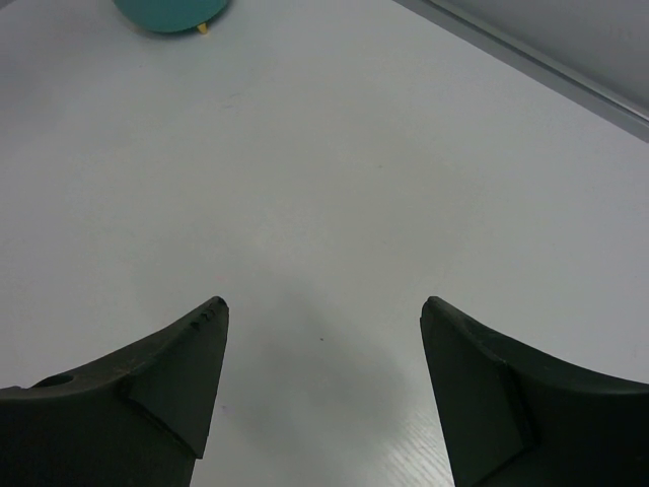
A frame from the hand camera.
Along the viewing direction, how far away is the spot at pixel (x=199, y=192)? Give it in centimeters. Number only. 38.3
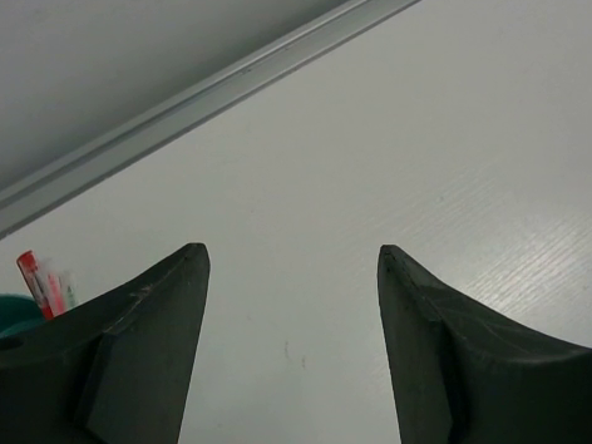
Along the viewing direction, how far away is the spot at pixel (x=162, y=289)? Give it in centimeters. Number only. 10.9
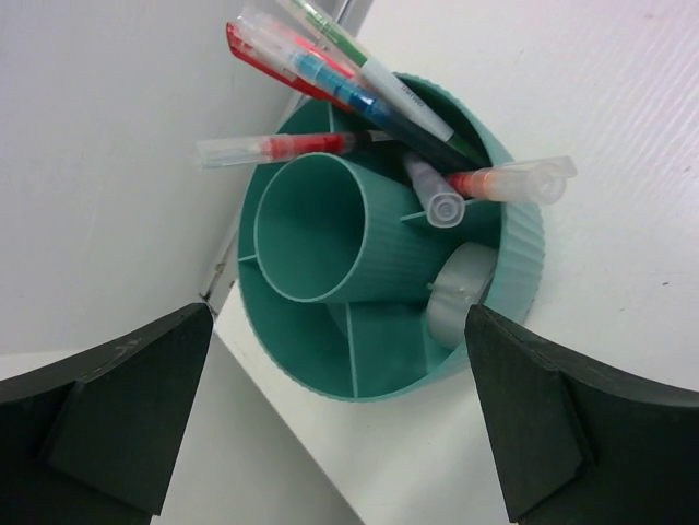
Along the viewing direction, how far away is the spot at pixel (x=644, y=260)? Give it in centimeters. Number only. 20.1
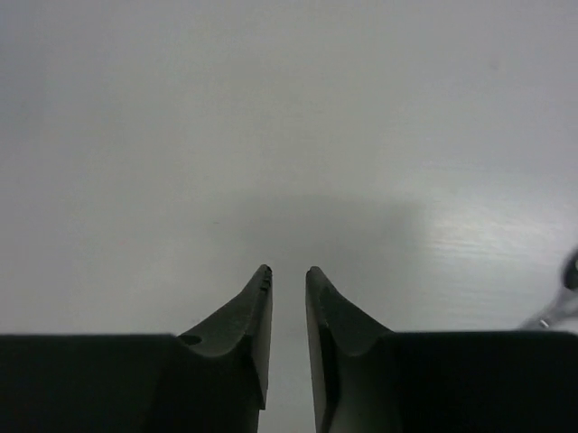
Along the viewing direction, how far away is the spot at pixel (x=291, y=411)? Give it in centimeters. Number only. 29.2
